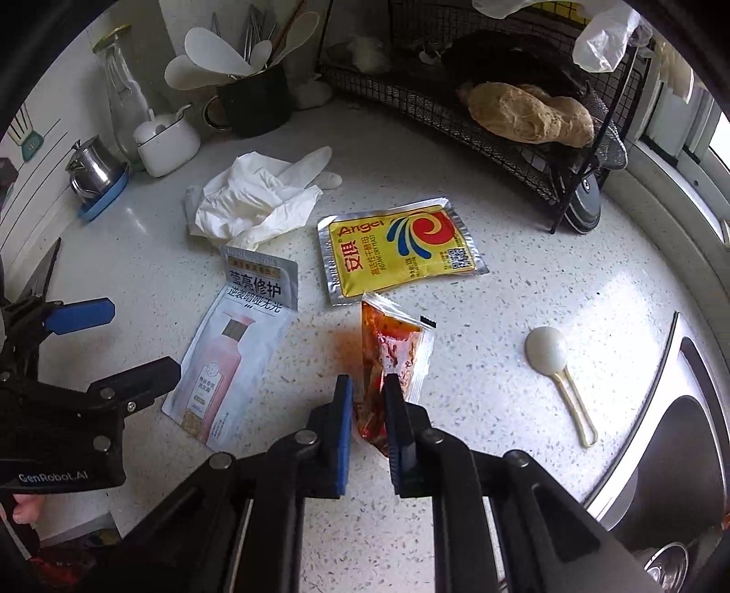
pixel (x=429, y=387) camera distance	6.1in
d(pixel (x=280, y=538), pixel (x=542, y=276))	8.8in
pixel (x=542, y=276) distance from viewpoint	7.3in
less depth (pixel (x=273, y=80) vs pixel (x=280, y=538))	pixel (x=280, y=538)
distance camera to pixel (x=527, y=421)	5.5in
